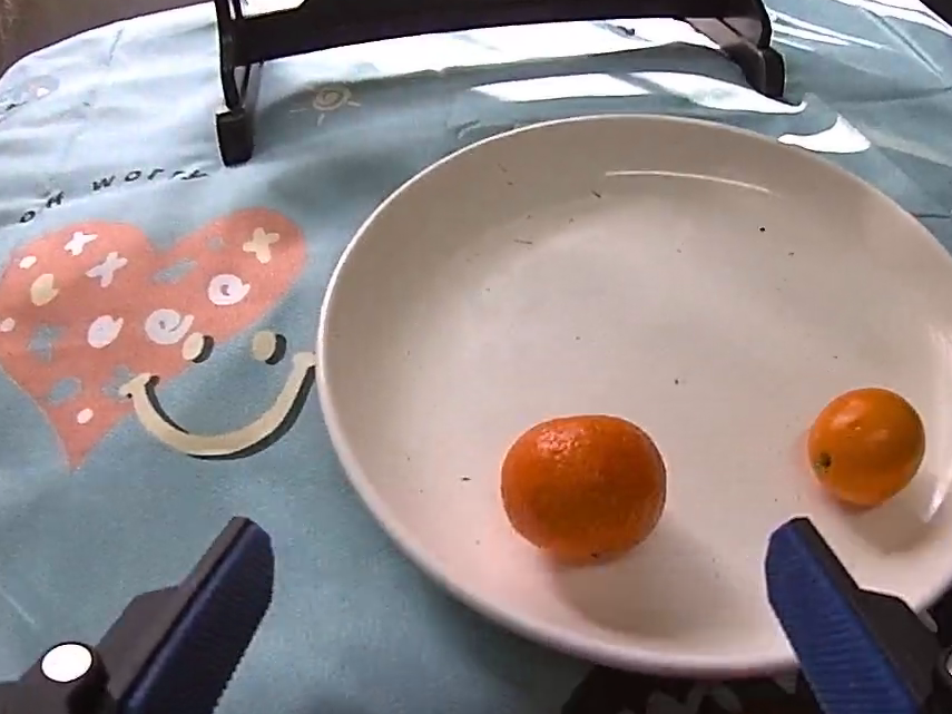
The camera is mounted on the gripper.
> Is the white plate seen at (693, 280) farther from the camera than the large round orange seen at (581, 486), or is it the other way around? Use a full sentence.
Seen from the camera, of the white plate seen at (693, 280) and the large round orange seen at (581, 486) the further one is the white plate.
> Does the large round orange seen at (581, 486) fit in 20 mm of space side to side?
No
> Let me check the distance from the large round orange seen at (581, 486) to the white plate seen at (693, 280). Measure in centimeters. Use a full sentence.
In the real scene, the large round orange seen at (581, 486) and the white plate seen at (693, 280) are separated by 13.8 cm, point to point.
